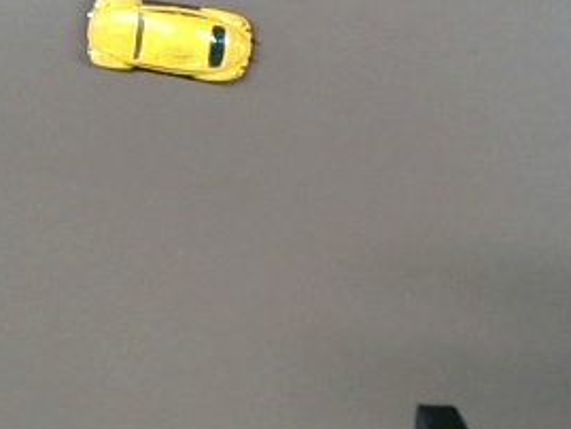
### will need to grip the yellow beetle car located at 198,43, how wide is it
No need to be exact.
5 centimetres.

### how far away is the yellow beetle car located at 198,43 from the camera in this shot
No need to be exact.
52 centimetres.

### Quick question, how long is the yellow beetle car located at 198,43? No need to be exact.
10 centimetres.

